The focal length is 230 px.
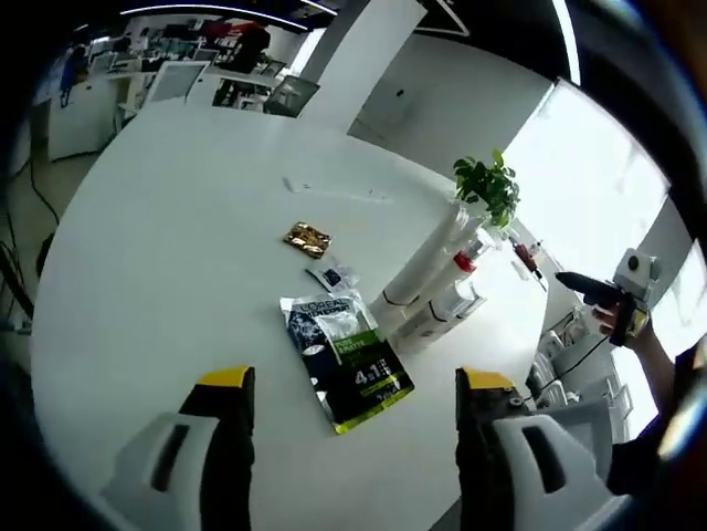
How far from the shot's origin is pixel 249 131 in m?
0.552

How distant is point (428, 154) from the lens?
8.518 feet

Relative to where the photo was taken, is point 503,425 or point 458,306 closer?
point 503,425

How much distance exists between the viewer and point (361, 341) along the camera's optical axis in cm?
26.9

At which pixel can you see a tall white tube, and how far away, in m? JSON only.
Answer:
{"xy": [425, 263], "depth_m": 0.252}

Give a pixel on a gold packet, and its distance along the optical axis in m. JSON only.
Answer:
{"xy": [308, 237], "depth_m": 0.354}

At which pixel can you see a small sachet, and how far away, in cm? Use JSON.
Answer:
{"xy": [330, 276], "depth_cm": 32.1}

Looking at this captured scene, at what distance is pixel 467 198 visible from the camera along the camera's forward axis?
0.926 metres

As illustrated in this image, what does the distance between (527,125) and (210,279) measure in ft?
9.521

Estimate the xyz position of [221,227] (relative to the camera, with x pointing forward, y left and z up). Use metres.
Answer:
(0.283, 0.190, 0.054)

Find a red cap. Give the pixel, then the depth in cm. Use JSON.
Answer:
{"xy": [466, 261], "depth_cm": 26.2}

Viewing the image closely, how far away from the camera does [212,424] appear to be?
5.3 cm

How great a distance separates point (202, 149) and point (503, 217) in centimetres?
112.8

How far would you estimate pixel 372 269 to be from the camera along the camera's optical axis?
0.382 meters

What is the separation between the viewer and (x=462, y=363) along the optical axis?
0.328 meters

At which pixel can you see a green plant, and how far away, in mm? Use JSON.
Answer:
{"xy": [488, 189], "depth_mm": 844}

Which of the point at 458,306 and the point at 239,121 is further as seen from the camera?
the point at 239,121

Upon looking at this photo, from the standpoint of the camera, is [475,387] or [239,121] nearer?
[475,387]

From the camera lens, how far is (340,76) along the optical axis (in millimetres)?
2051

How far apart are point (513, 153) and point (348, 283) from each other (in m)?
2.624

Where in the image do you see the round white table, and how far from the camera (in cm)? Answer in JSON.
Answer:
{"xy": [166, 243], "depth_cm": 21.8}

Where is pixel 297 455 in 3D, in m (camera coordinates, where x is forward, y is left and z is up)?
(0.151, 0.053, -0.168)

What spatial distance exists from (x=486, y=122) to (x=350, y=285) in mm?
2771
